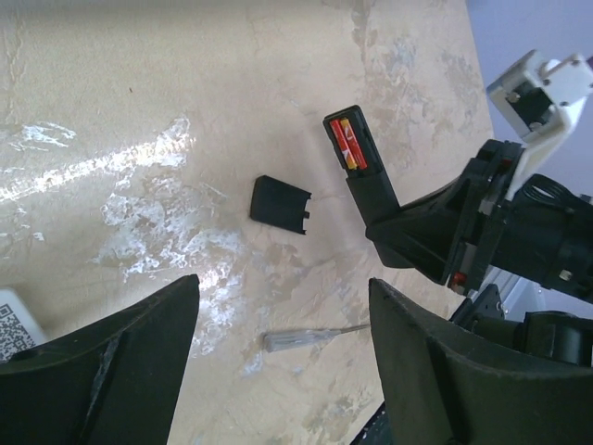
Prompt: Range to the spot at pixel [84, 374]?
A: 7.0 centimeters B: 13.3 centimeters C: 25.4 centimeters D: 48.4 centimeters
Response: A

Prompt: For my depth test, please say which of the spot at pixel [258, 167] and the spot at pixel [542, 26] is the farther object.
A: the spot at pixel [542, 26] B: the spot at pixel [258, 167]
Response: A

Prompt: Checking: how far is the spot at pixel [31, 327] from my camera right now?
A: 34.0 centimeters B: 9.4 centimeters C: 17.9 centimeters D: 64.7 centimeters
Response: C

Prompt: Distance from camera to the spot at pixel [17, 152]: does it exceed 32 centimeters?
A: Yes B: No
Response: B

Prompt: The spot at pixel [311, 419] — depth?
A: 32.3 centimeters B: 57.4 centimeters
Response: A

